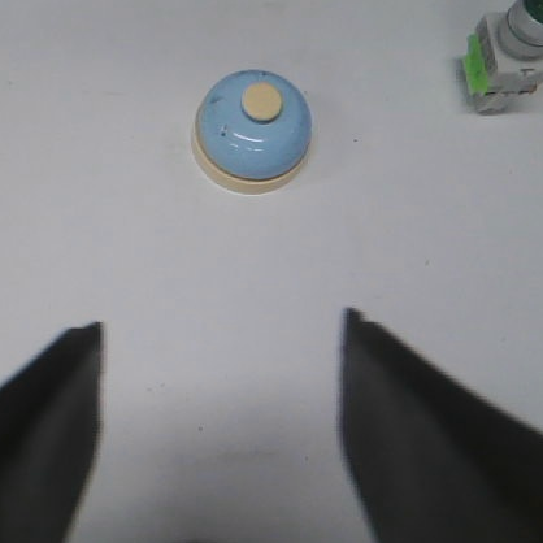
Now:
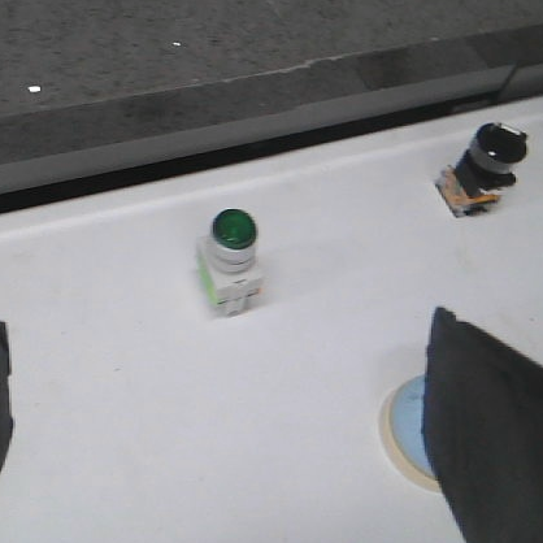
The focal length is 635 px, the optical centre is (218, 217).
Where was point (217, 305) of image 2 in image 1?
[480, 97]
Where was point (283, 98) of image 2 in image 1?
out of view
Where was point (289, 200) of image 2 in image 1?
out of view
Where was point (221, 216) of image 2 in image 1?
out of view
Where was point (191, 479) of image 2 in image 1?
[421, 259]
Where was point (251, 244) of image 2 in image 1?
out of view
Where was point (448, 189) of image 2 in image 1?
out of view
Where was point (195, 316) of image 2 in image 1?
[446, 106]
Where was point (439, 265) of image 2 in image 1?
out of view
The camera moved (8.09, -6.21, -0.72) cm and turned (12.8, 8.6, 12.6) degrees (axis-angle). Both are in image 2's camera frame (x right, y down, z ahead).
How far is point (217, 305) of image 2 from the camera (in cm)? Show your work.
In image 1: (480, 97)
Lens distortion: small
Without the rotation = (480, 97) rotated by (-12.8, -8.6, -12.6) degrees = (355, 201)
Disparity in x = 355 - 217 = 138 px
Pixels from centre = 355 - 218 = 137 px
Depth = (focal length · move right - pixels from centre · move ahead) / disparity = (635 · 8.09 - 137 · (-0.72)) / 138 = (5137.15 - (-98.64)) / 138 = 5235.79 / 138 = 37.9 cm
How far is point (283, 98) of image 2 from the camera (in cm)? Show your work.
In image 1: out of view, so can't triangulate
Estimated depth ≈ 41.6 cm
